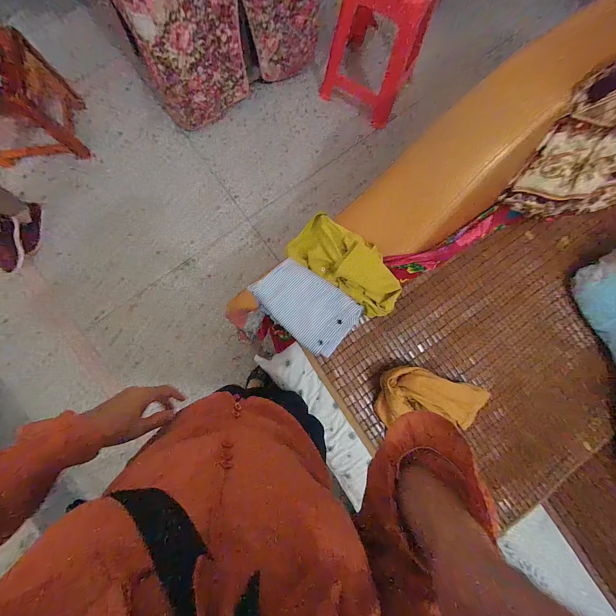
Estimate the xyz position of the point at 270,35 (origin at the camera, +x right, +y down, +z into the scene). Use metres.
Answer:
(-0.150, -1.099, 1.061)

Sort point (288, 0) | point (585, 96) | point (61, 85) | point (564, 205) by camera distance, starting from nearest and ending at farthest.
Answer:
point (585, 96)
point (564, 205)
point (288, 0)
point (61, 85)

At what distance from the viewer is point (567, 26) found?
55.3cm

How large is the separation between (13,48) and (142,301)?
0.983 metres

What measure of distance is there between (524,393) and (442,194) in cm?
64.7

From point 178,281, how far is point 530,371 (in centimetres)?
136.5

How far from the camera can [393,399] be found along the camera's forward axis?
686 millimetres

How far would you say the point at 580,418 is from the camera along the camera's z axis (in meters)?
0.808

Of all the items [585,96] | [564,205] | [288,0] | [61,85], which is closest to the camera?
[585,96]

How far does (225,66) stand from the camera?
3.509 feet

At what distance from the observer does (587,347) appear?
2.590 ft

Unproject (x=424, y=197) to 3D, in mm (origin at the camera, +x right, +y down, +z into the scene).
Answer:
(320, -304, 723)

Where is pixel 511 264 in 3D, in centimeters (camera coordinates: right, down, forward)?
(64.0, -13.6, 82.8)

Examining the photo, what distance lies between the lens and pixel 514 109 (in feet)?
1.934

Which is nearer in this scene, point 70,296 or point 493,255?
point 493,255

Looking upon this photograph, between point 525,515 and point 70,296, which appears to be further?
point 70,296

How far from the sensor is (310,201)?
126.7 cm

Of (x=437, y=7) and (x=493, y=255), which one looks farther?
(x=437, y=7)

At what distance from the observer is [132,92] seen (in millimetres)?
1236

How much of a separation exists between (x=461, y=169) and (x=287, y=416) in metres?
0.695

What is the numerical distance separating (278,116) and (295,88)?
0.484ft

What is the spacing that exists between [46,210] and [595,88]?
6.144 ft

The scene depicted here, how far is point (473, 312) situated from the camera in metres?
0.801
